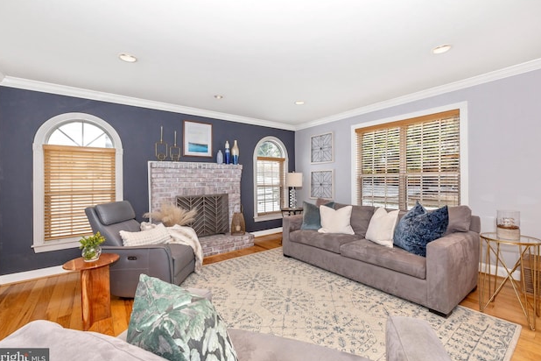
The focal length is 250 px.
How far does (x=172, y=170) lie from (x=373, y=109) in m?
3.64

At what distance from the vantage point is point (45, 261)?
337 centimetres

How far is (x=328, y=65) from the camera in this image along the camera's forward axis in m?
2.86

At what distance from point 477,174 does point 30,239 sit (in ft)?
19.4

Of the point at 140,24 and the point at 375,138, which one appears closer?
the point at 140,24

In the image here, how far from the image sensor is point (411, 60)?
9.09 feet

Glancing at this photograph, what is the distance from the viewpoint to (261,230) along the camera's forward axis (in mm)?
5551

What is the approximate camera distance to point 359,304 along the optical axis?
2.52 meters

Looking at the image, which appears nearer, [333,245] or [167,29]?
[167,29]

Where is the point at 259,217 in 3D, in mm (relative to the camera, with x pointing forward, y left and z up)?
(5516, 241, -814)

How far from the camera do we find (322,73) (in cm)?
307

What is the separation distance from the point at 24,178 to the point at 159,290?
3.66 meters

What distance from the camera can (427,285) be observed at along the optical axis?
2.37 metres

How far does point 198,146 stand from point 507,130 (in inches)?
177

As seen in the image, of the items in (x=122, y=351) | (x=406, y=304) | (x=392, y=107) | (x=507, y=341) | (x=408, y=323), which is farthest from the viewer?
(x=392, y=107)

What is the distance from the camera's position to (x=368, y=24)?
83.5 inches

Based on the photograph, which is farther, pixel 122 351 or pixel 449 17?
pixel 449 17

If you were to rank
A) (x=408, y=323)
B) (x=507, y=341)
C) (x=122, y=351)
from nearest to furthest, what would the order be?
1. (x=122, y=351)
2. (x=408, y=323)
3. (x=507, y=341)

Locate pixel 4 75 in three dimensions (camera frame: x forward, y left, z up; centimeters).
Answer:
(306, 324, 127)

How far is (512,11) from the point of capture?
1.97 m

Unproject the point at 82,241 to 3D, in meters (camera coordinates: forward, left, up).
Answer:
(2.24, 1.68, -0.54)

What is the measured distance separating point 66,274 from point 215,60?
3.52 metres

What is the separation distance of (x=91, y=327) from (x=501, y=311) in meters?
3.73
